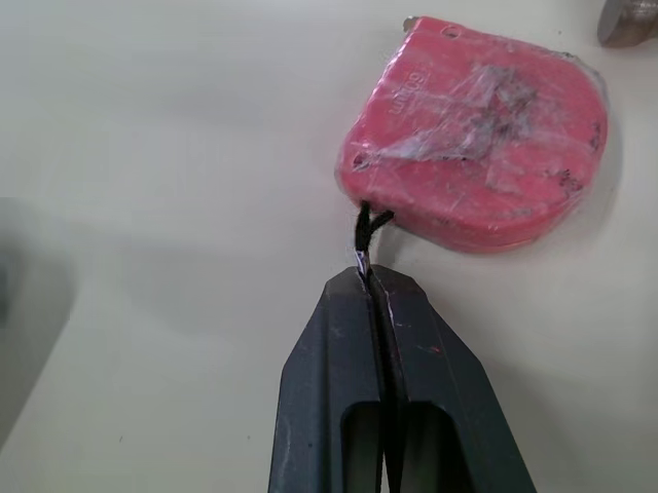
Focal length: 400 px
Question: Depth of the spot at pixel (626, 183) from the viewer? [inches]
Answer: 3.8 inches

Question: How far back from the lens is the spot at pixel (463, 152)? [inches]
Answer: 3.7 inches

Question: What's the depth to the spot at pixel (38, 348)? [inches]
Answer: 4.1 inches

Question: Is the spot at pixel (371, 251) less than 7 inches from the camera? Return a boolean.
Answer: true

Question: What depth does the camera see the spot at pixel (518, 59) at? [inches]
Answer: 4.0 inches

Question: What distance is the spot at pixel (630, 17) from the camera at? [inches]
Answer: 4.2 inches

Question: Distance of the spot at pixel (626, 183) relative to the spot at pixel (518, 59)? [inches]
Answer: 1.6 inches

